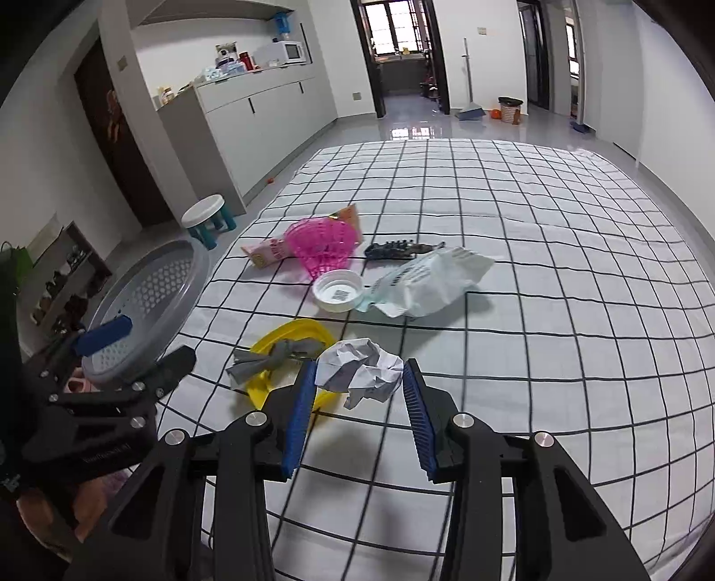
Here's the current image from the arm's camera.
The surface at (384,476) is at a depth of 14 centimetres.
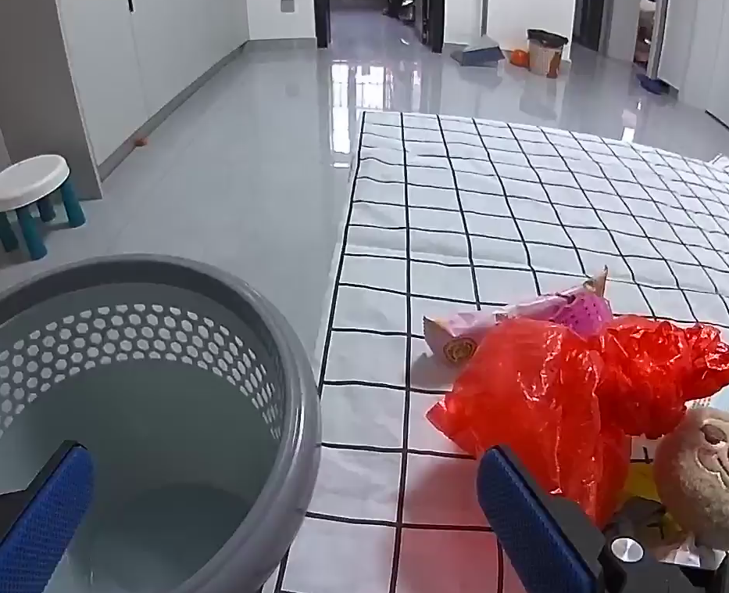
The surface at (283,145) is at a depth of 161 centimetres.
